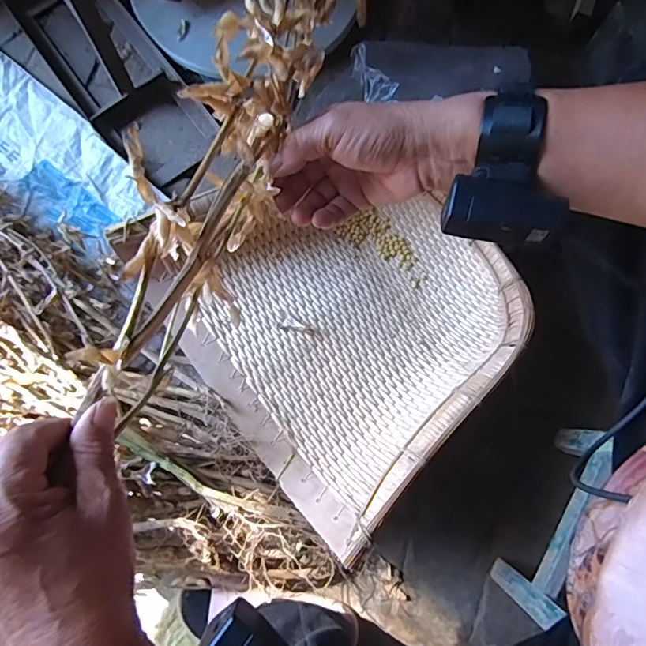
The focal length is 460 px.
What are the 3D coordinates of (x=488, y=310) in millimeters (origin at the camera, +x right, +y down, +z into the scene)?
(242, -18, 678)

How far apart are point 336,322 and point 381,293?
0.092 m

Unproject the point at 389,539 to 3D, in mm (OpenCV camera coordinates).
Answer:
(96, 313, 670)

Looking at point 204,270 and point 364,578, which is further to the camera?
point 364,578

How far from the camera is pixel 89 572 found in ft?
0.673

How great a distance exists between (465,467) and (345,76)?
0.601m

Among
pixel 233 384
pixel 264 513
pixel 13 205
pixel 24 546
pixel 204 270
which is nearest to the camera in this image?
pixel 24 546

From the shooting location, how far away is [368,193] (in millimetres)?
346

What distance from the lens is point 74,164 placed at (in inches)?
29.36

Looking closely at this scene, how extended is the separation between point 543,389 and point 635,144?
0.488 metres

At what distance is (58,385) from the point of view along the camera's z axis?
1.954ft

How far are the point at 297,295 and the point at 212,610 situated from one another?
431 millimetres

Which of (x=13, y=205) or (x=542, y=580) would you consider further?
(x=13, y=205)

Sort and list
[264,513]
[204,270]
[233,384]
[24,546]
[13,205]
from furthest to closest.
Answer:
[13,205], [233,384], [264,513], [204,270], [24,546]

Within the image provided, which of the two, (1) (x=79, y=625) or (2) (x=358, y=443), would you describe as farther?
(2) (x=358, y=443)

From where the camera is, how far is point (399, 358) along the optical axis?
2.177 ft

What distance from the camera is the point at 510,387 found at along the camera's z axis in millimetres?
687

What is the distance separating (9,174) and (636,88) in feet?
2.797

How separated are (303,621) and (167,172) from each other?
67.8 cm

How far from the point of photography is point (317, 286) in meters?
0.688

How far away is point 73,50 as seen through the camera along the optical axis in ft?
2.684

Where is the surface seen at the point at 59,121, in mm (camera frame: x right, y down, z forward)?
(-434, -332, 764)

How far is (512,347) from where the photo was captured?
578mm
